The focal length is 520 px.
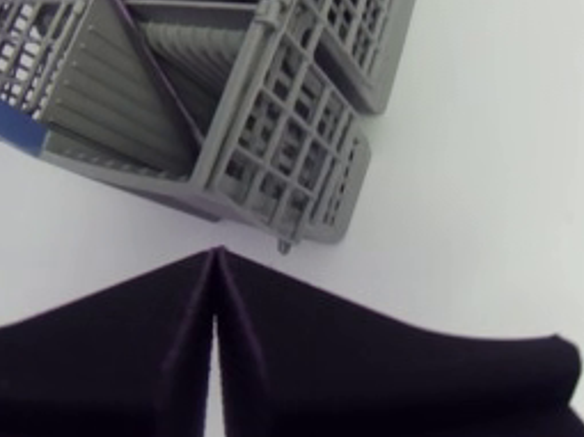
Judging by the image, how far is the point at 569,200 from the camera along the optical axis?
19.6cm

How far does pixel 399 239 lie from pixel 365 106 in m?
0.06

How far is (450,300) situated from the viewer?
0.689ft

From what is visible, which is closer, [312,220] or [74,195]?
[312,220]

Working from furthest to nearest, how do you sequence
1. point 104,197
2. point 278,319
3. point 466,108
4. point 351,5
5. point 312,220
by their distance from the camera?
1. point 104,197
2. point 466,108
3. point 312,220
4. point 351,5
5. point 278,319

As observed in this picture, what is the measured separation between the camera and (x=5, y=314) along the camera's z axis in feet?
1.04

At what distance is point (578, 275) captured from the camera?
0.19m

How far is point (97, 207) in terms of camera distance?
11.80 inches

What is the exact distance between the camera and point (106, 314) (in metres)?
0.06

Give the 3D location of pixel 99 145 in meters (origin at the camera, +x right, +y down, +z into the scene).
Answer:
(-0.071, -0.026, 0.182)

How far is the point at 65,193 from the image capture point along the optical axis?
0.32 meters

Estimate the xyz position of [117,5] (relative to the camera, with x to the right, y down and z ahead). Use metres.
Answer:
(-0.064, -0.078, 0.172)

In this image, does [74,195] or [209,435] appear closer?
[209,435]

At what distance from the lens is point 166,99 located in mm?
201

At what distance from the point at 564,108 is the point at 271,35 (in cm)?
13.8

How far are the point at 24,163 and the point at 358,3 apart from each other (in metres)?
0.27

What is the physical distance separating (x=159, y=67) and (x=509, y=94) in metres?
0.15

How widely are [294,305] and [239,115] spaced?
8.9 centimetres

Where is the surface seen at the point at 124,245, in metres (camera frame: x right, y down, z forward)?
(-0.094, 0.017, 0.285)

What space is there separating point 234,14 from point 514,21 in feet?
0.46

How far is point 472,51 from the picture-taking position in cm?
22.4

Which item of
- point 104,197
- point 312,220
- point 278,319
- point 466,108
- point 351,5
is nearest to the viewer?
point 278,319

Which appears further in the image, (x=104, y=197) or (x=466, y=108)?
(x=104, y=197)
